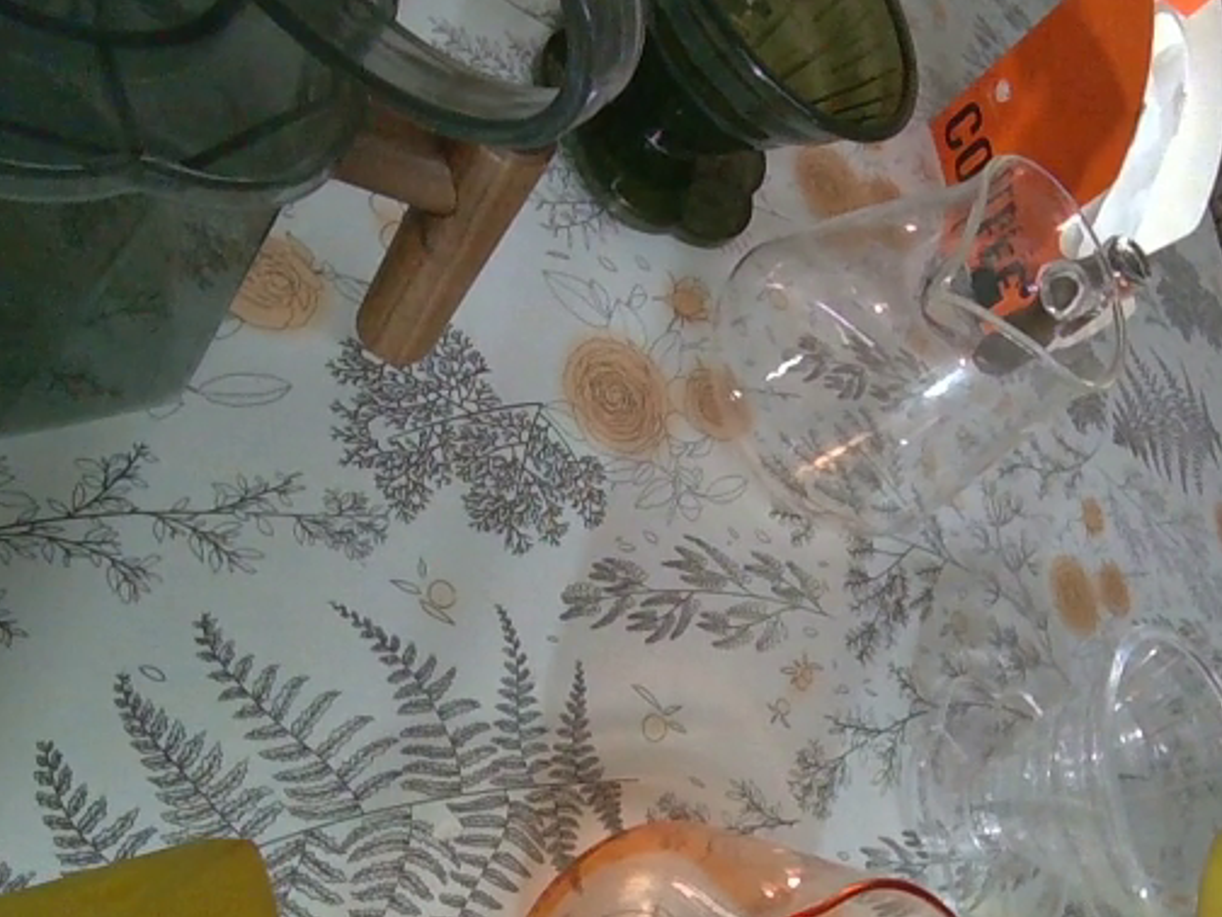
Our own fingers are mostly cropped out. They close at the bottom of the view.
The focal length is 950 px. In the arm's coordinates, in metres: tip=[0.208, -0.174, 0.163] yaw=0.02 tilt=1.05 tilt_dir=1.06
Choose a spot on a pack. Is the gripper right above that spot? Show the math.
Pack: at (1128, 81)
Going straight down, the gripper lands at: (275, 903)
Offset right in the image ≈ 0.252 m
Offset up in the image ≈ 0.315 m
Image right, in the arm's axes = (cos(yaw), sin(yaw)) = (cos(0.02), sin(0.02)) = (1.000, 0.020)
Image up, in the arm's axes = (-sin(yaw), cos(yaw)) = (-0.020, 1.000)
Move = offset right × image right + offset up × image up = 0.252 × (1.000, 0.020) + 0.315 × (-0.020, 1.000) = (0.246, 0.320) m
New position = tip + move = (0.208, -0.174) + (0.246, 0.320) = (0.454, 0.146) m
Distance to move = √(0.246² + 0.320²) = 0.404 m
Lined up (within 0.02 m)? 0.404 ≥ 0.02, so no
